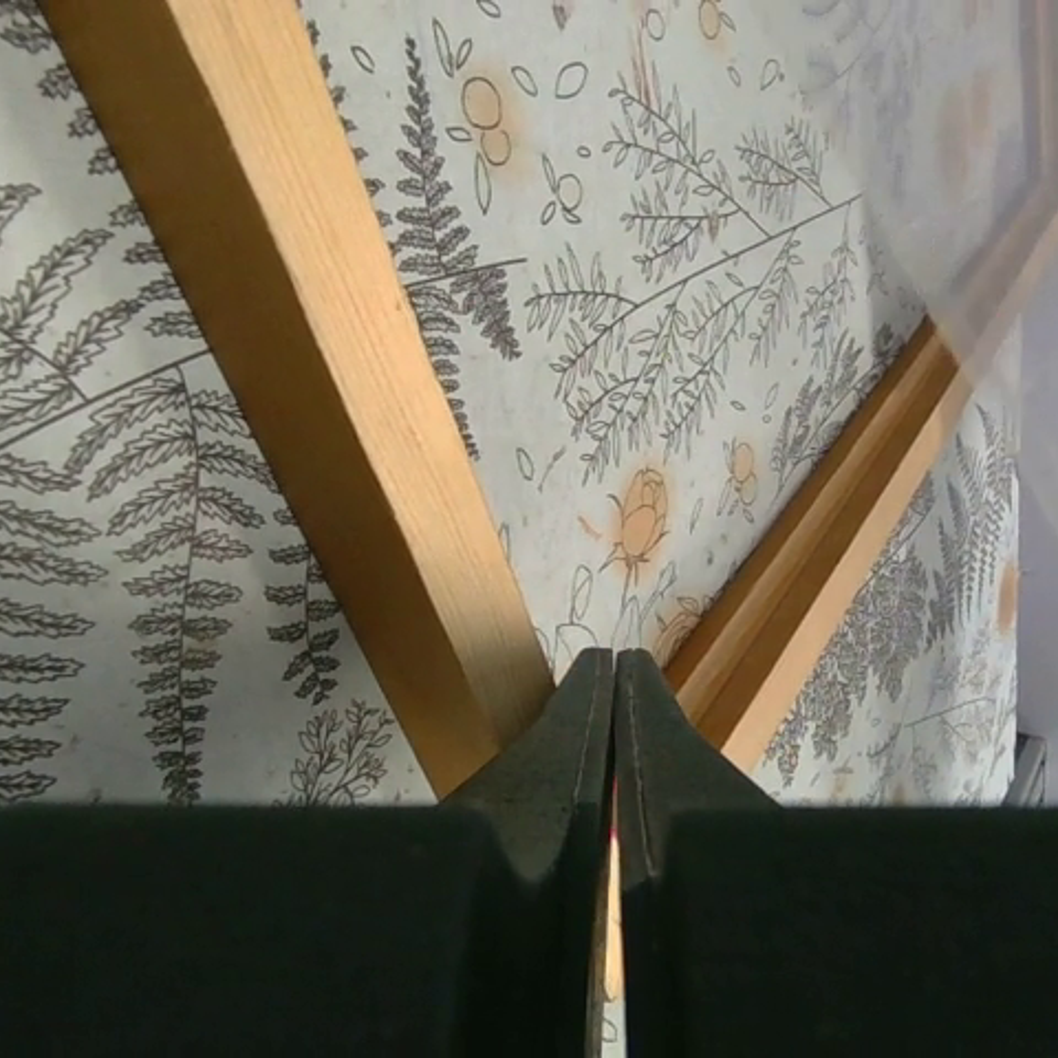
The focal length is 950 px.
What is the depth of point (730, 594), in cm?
22.8
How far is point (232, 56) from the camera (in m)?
0.09
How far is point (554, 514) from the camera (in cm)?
17.1
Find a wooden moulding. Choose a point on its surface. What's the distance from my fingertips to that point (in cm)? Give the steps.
Where the fingertips would meet: pixel (616, 659), depth ~ 14.9 cm
Wooden moulding: pixel (195, 67), depth ~ 9.2 cm
Forward = object depth - fingertip depth = 9.2 - 14.9 = -5.7 cm
Right of the fingertips ~ -4.0 cm
Down from the fingertips ~ -6.5 cm
Total distance = sqrt(forward**2 + right**2 + down**2) = sqrt((-5.7)**2 + (-4.0)**2 + (-6.5)**2) = 9.5 cm
